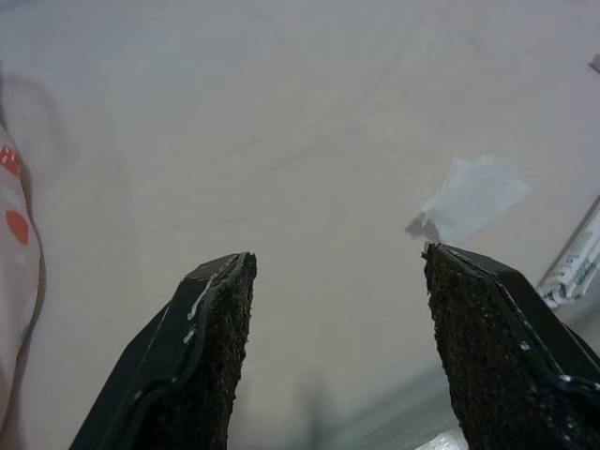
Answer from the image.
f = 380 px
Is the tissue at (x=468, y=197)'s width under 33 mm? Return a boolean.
False

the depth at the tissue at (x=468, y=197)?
Around 34.3 cm

